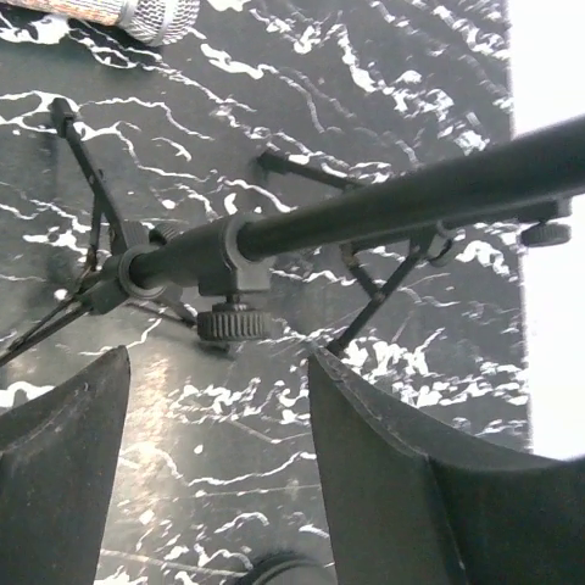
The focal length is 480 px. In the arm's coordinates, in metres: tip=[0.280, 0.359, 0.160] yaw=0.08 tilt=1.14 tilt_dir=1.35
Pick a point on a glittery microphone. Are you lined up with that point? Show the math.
Glittery microphone: pixel (155, 23)
Going straight down, the gripper lands at: (81, 373)
Offset right in the image: about 0.018 m
Offset up in the image: about 0.201 m
Image right, in the arm's axes = (cos(yaw), sin(yaw)) = (cos(0.08), sin(0.08)) = (0.997, 0.080)
Image up, in the arm's axes = (-sin(yaw), cos(yaw)) = (-0.080, 0.997)
Move = offset right * image right + offset up * image up = 0.018 * (0.997, 0.080) + 0.201 * (-0.080, 0.997) = (0.002, 0.202) m
Goal = tip + move = (0.280, 0.359) + (0.002, 0.202) = (0.282, 0.561) m
Distance to move = sqrt(0.002^2 + 0.202^2) = 0.202 m
Lined up (within 0.02 m)? 0.202 >= 0.02, so no
